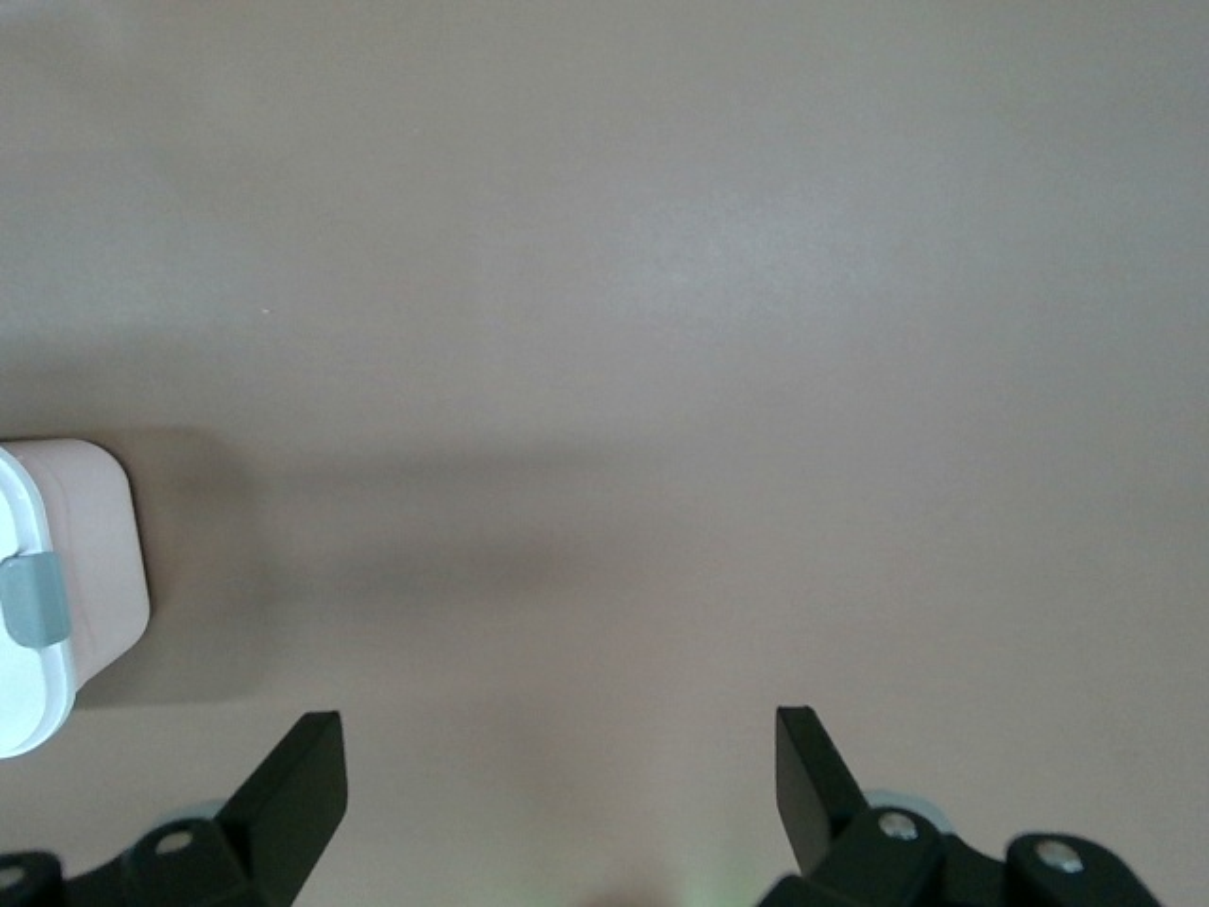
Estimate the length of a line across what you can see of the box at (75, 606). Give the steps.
True span ~ 21.0 cm
Edge pixels: (75, 439), (75, 698)
Apparent span = 698 - 439 = 259 px
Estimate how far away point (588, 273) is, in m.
0.60
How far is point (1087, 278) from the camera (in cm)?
59.2
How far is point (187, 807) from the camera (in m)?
0.70
